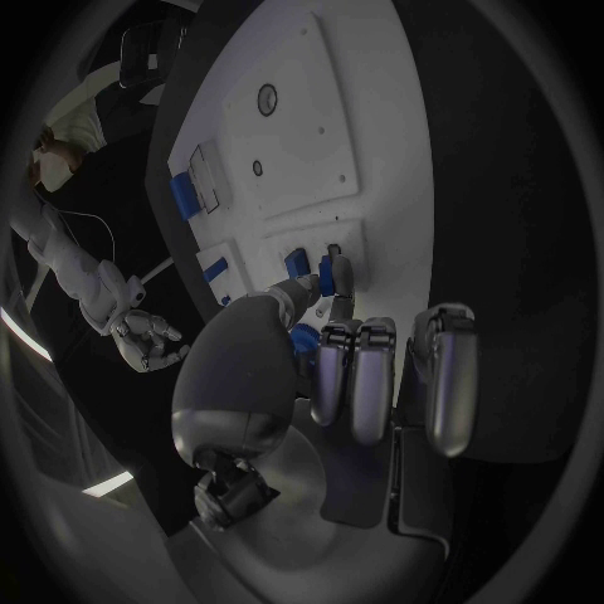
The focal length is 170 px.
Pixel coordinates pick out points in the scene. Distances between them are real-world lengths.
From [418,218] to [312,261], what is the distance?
0.096 meters

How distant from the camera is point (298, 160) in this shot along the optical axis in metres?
0.114

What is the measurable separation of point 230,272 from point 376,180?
22.5 centimetres

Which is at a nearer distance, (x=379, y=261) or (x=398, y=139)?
(x=398, y=139)

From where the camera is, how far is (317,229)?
138mm

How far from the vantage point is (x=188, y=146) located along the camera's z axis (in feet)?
0.587

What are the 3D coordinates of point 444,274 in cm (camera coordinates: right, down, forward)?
(10.9, -1.8, 10.5)

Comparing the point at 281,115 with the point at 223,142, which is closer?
the point at 281,115

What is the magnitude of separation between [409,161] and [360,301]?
0.106 m

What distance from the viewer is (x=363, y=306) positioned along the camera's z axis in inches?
6.31

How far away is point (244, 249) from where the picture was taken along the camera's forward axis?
0.728 feet

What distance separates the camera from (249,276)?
247 mm

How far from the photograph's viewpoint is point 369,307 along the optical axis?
0.514 feet

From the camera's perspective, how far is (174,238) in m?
0.410

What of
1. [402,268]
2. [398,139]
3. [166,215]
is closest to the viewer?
[398,139]

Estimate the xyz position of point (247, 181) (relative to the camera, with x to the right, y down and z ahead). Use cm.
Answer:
(-5.9, -10.0, 15.2)

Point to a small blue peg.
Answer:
[326,274]
